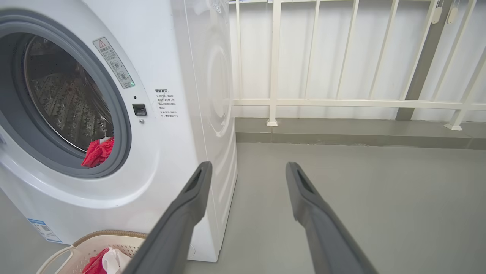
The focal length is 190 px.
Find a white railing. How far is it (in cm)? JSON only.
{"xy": [341, 102], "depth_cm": 121.2}
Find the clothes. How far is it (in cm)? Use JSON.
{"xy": [98, 152], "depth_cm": 45.4}
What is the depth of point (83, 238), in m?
0.498
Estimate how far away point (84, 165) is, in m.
0.453
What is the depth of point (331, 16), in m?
1.056
